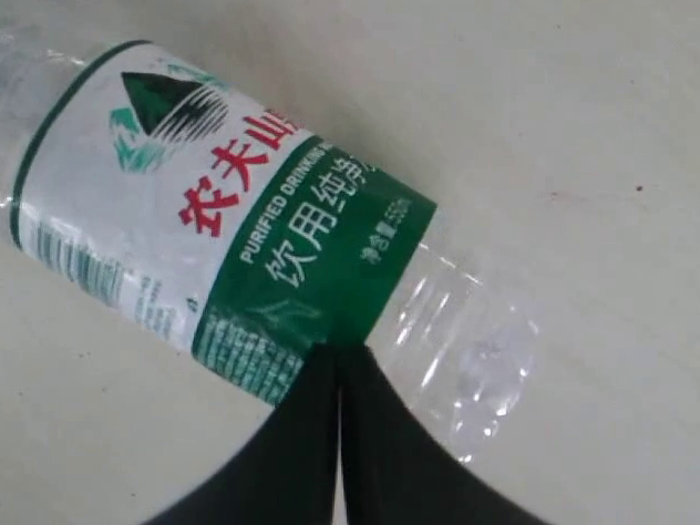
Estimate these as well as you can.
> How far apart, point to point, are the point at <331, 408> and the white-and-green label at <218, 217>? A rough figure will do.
52 mm.
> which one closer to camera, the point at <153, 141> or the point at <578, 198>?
The point at <153, 141>.
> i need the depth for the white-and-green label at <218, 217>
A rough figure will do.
121 mm.
